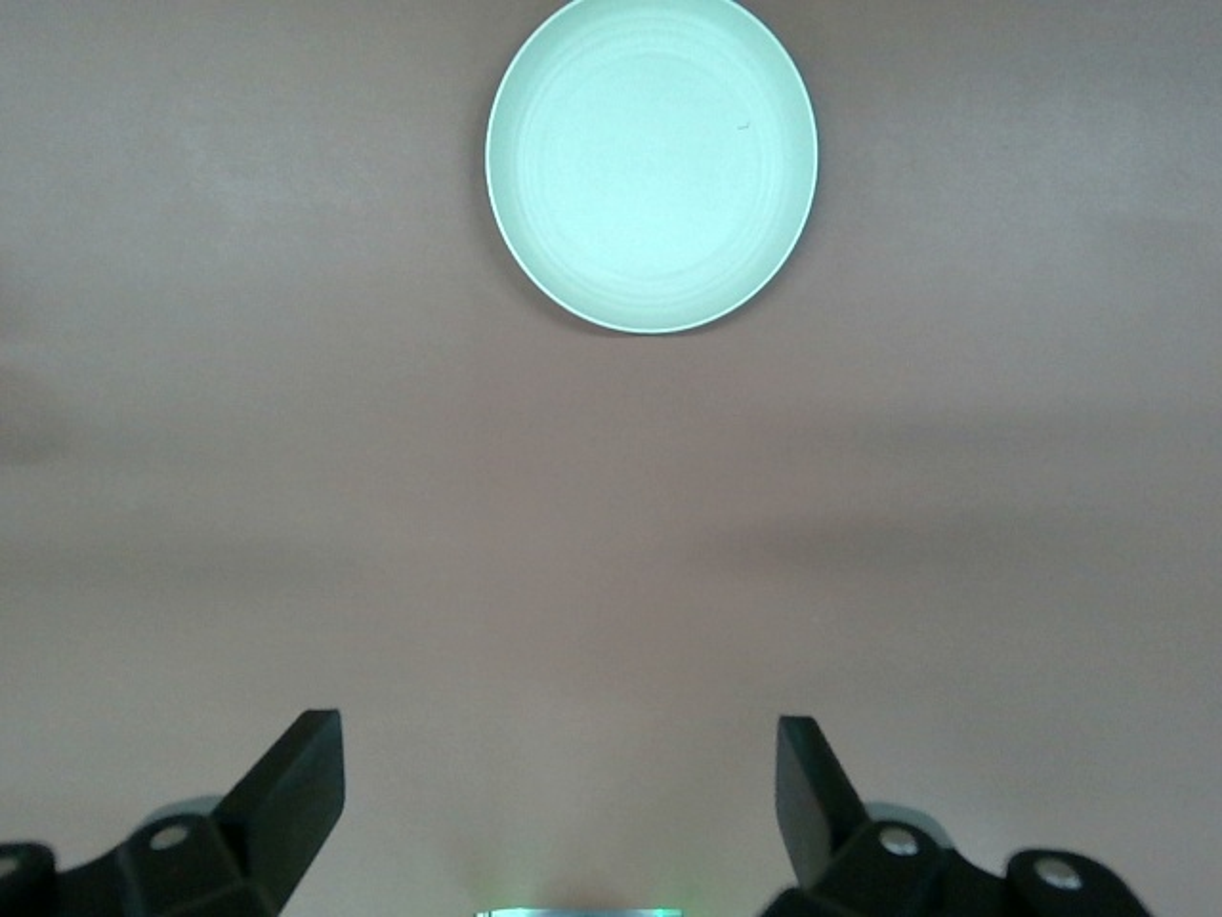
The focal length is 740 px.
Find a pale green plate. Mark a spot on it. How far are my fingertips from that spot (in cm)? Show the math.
Where the fingertips would meet: pixel (567, 730), depth ~ 16.4 cm
Pale green plate: pixel (650, 161), depth ~ 51.6 cm
Forward = object depth - fingertip depth = 51.6 - 16.4 = 35.2 cm
Right of the fingertips ~ 3.5 cm
Down from the fingertips ~ -27.0 cm
Straight-line distance = sqrt(forward**2 + right**2 + down**2) = sqrt(35.2**2 + 3.5**2 + (-27.0)**2) = 44.5 cm
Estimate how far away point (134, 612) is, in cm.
60.1
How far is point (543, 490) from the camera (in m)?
0.577
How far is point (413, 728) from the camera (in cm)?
63.0
